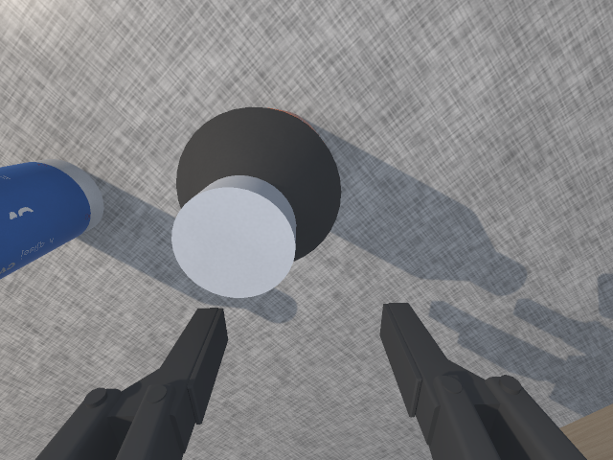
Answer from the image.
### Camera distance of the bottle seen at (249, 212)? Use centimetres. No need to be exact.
Estimated at 6 cm.

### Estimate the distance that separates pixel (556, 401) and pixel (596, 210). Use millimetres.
Best guess: 232 mm.

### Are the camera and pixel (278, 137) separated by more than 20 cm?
no

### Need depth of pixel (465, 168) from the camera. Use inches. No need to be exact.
About 8 in.

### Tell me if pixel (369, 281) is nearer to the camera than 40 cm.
yes

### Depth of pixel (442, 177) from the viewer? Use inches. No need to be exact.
Approximately 8 in.

